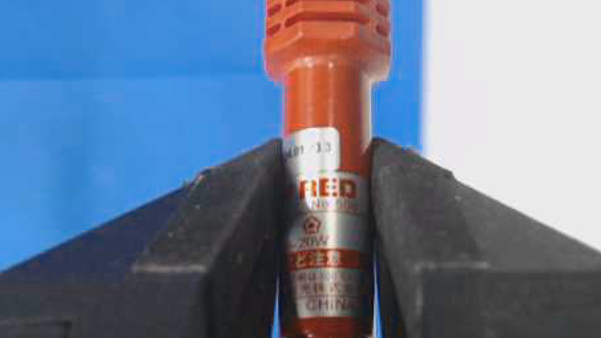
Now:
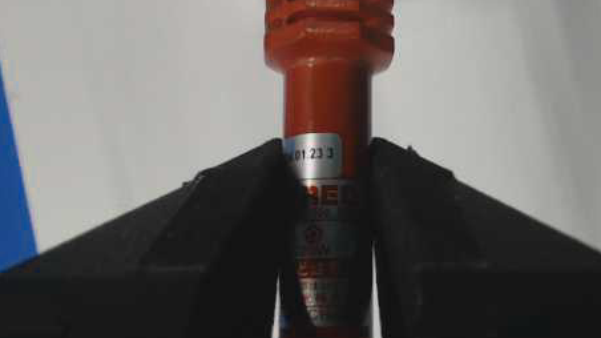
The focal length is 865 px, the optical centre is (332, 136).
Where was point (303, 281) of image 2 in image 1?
moved
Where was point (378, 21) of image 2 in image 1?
moved
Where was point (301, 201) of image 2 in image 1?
moved
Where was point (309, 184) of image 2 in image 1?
moved
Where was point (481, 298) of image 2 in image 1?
on the gripper
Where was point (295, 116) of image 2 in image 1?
moved
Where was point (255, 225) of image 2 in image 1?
on the gripper
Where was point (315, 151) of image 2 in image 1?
moved
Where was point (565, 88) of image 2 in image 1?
out of view
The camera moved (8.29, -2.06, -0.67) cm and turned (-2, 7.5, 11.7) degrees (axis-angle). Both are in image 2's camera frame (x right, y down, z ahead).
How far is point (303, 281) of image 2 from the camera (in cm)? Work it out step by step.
In image 1: it moved, so can't triangulate
Depth ≈ 14.4 cm
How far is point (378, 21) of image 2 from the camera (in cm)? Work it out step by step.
In image 1: it moved, so can't triangulate
Depth ≈ 15.3 cm
